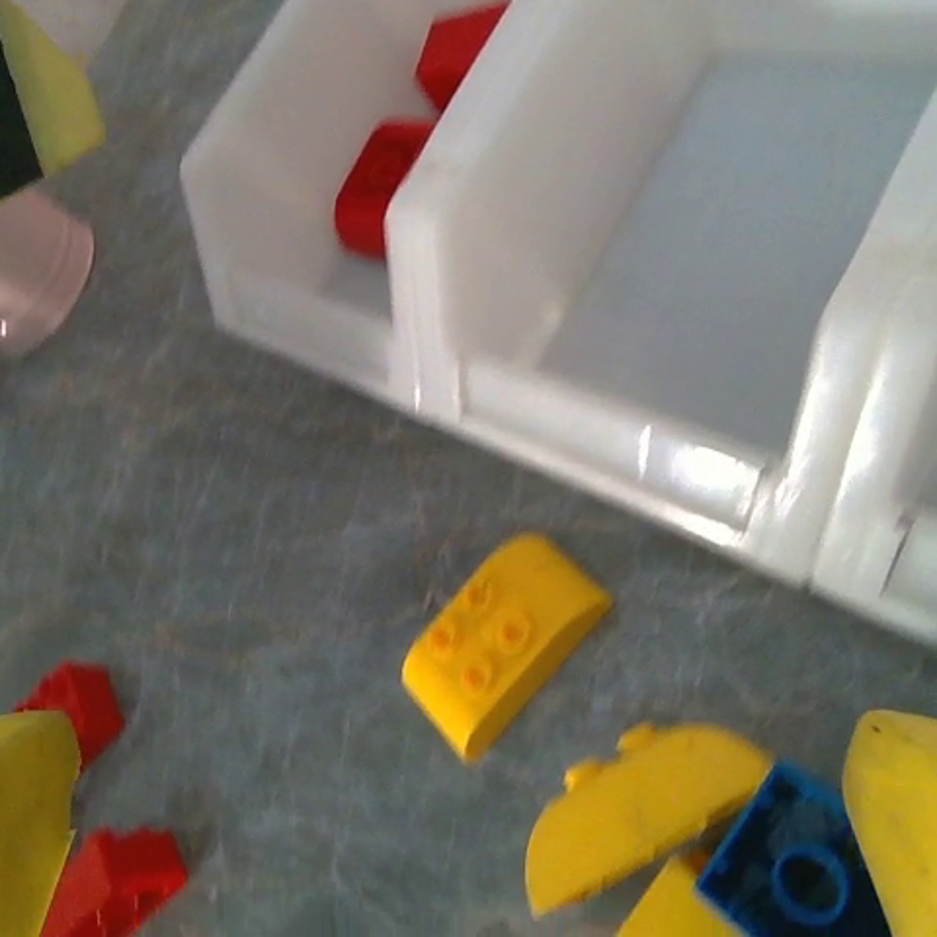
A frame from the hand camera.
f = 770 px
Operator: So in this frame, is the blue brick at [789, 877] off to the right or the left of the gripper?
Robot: Right
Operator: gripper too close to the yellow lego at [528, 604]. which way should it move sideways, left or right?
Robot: Left
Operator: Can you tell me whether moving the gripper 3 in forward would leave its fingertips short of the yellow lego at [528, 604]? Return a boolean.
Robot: True
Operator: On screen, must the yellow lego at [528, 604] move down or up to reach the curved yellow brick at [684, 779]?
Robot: Down
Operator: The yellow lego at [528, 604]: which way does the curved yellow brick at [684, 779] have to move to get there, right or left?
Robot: Left
